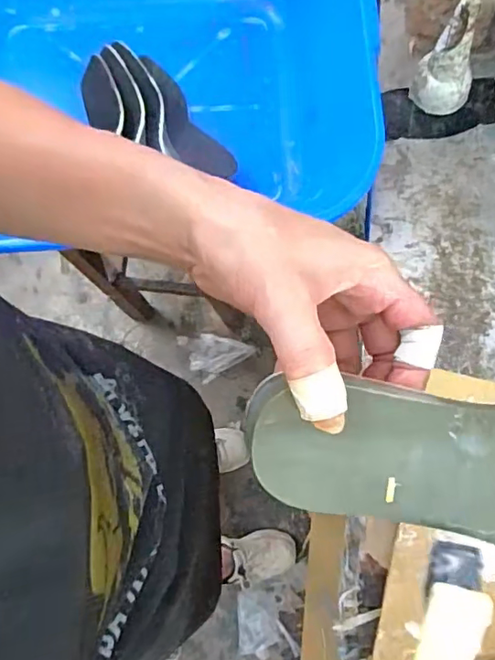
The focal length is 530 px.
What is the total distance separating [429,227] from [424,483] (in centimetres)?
46.9

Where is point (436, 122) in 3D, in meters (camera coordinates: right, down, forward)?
(0.240, -0.258, 0.640)

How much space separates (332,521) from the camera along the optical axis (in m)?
1.199

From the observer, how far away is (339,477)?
0.199 meters

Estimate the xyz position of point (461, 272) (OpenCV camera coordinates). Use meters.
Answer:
(0.250, -0.065, 0.587)

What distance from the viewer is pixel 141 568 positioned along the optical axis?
1.449 feet

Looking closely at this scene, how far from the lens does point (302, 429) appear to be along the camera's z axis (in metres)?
0.201

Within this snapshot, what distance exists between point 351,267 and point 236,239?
0.048m

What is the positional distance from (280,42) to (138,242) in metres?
0.690

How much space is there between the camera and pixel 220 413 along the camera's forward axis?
133.2 centimetres

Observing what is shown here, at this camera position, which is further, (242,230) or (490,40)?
(490,40)

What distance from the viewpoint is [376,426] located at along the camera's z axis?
0.652 ft

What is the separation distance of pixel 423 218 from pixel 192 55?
0.466 metres

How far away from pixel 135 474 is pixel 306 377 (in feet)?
0.808

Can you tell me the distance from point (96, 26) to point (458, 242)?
61.7cm

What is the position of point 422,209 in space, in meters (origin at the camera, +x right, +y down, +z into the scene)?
(0.210, -0.141, 0.608)

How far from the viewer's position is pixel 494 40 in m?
0.622

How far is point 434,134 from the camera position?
2.118ft

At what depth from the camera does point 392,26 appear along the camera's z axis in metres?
0.674

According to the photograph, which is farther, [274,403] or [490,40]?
[490,40]
